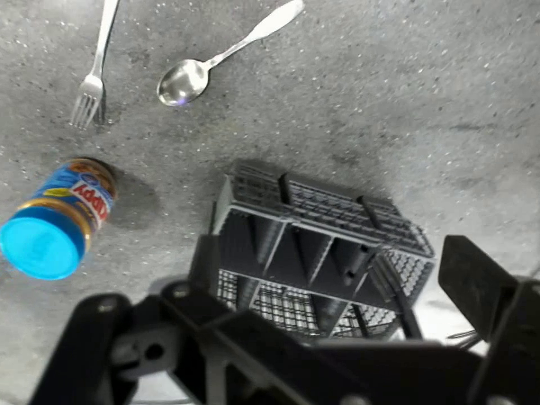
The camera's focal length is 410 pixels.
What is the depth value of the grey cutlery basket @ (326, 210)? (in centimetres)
About 42.0 centimetres.
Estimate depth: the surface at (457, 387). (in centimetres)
Roughly 8.5 centimetres from the viewpoint.
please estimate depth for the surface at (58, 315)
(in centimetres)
Its depth is about 58.7 centimetres.
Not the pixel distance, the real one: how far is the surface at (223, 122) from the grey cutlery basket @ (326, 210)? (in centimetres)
It's about 14.9 centimetres.
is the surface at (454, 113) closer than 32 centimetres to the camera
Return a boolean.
false
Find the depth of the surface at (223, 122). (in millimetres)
453 millimetres from the camera.
